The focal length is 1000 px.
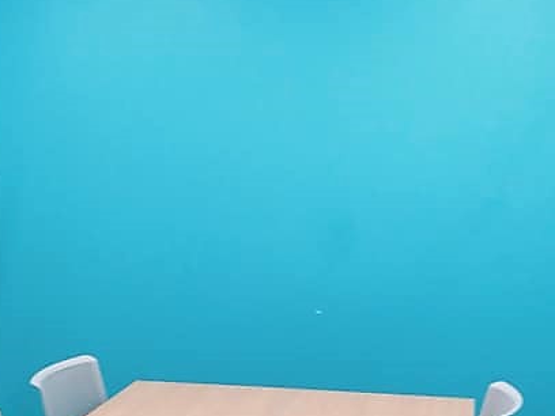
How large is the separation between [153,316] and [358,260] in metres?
1.00

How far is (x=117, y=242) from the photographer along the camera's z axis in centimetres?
471

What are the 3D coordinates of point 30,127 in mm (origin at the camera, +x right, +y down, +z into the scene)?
(-1161, -376, 4742)

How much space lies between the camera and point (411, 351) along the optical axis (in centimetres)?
453

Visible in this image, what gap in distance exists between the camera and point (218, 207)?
183 inches

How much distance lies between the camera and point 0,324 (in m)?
4.78

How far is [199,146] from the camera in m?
4.63

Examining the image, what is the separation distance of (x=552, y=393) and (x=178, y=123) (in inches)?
82.6

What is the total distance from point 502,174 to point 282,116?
1.01m

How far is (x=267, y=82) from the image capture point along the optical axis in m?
4.58

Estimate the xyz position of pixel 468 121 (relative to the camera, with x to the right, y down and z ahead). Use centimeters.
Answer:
(84, -37, 447)

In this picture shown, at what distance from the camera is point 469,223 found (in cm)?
447

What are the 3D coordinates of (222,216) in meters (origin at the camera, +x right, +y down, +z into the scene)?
(-0.26, 0.04, 4.64)

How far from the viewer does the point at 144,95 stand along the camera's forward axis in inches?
184

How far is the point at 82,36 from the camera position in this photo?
15.4ft

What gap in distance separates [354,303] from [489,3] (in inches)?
56.6

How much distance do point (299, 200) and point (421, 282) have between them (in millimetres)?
661

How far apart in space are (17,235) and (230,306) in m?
1.08
